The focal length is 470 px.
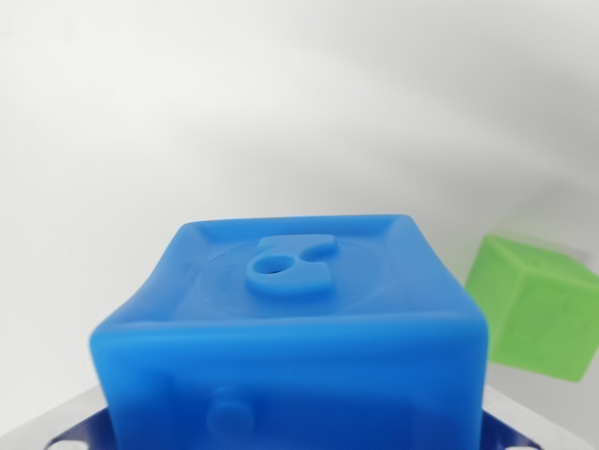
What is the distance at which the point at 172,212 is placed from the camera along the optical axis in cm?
27.8

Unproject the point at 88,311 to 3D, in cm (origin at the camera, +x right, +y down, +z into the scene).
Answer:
(-13.6, 5.3, 29.6)

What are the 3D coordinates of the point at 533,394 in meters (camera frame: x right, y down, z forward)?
(0.149, 0.110, 0.313)

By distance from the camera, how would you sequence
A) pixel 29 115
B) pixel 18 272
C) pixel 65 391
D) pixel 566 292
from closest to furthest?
pixel 566 292, pixel 29 115, pixel 18 272, pixel 65 391

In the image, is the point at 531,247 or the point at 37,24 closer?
the point at 37,24

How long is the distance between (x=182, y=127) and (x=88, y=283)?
0.113 metres

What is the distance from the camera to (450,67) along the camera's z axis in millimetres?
258

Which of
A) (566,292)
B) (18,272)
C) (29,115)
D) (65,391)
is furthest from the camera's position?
(65,391)

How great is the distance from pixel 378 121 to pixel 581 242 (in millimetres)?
143

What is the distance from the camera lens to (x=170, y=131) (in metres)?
0.266

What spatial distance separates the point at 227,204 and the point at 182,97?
64mm

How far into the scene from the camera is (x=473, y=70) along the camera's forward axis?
0.847 ft

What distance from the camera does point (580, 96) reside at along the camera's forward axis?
262 millimetres

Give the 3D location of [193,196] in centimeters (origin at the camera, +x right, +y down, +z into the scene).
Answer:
(-6.6, -1.8, 27.6)

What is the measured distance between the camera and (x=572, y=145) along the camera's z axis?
0.884 feet

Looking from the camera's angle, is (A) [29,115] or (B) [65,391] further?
(B) [65,391]

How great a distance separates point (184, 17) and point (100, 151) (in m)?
0.087

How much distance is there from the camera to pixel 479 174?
10.77 inches

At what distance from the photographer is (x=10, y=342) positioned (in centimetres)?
30.1

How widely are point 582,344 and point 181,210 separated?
0.752 ft

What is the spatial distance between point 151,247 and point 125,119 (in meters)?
0.075

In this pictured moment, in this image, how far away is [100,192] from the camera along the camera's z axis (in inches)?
10.83

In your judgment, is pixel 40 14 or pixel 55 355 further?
pixel 55 355
